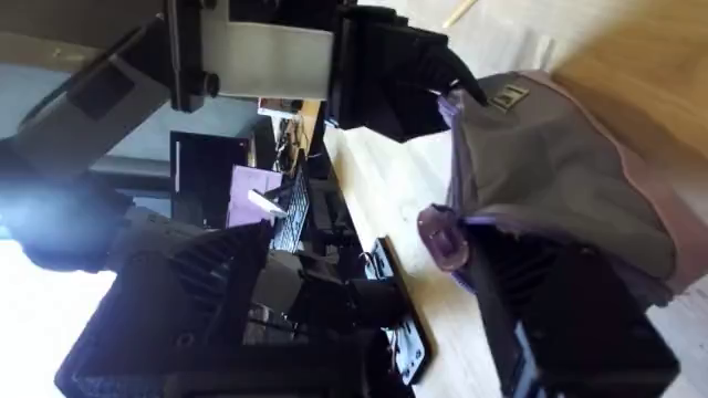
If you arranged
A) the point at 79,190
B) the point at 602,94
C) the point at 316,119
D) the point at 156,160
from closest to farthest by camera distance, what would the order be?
the point at 602,94 → the point at 79,190 → the point at 316,119 → the point at 156,160

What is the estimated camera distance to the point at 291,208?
3.284 feet

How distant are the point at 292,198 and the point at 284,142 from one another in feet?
3.781

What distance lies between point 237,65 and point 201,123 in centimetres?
315.2

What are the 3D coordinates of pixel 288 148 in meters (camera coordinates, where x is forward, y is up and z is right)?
(1.974, 0.219, -0.344)

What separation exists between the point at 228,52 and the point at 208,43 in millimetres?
15

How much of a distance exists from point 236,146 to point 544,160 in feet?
6.371

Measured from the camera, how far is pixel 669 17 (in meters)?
0.239

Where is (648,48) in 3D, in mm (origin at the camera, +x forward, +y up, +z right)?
(250, 90, 179)

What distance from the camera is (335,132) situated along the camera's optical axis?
90.2cm

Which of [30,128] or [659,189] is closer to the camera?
[659,189]

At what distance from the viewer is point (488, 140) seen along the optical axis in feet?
0.790

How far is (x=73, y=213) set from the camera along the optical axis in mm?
373

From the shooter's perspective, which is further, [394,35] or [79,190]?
[79,190]

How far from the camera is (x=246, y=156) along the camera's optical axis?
203.9 centimetres

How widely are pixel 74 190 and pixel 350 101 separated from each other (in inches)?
10.63

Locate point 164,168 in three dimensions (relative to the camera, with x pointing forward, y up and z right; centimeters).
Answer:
(329.4, 20.3, -158.2)

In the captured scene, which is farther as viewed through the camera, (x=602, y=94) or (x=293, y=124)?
(x=293, y=124)

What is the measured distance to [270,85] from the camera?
0.334 metres

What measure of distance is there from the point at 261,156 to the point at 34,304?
5.077 feet

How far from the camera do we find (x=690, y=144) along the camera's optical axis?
22.4 centimetres

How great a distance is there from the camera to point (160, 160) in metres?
3.315

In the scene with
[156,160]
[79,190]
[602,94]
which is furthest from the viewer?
[156,160]
